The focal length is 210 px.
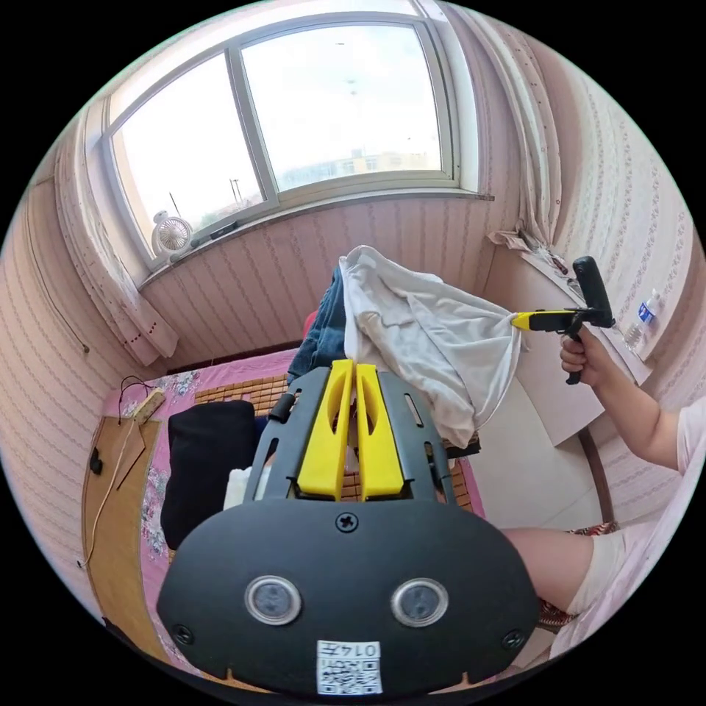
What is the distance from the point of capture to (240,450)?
0.280 metres

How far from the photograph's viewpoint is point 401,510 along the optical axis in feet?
0.161

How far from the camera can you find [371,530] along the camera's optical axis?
4.4 centimetres

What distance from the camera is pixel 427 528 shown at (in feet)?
0.144

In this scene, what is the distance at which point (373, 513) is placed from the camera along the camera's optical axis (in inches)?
1.90

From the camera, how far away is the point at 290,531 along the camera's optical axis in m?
0.042

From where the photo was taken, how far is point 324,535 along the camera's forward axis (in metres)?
0.043

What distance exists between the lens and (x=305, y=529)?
0.043m

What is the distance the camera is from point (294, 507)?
4.9 cm

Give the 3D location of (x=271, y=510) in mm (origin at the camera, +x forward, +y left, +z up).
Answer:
(47, 24, -43)
